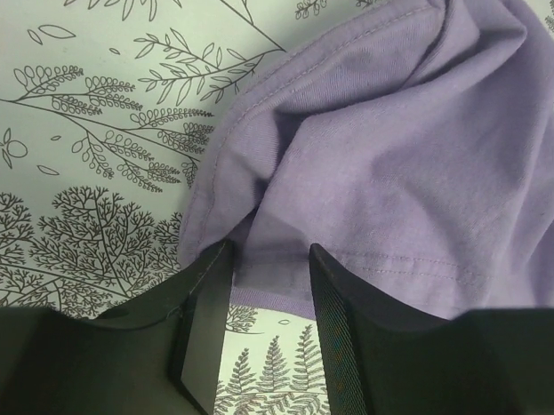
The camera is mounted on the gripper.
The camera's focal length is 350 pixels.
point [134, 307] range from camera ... 7.7 cm.
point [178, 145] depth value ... 13.0 cm.
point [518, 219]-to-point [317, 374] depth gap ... 3.7 cm.
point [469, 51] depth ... 12.9 cm.
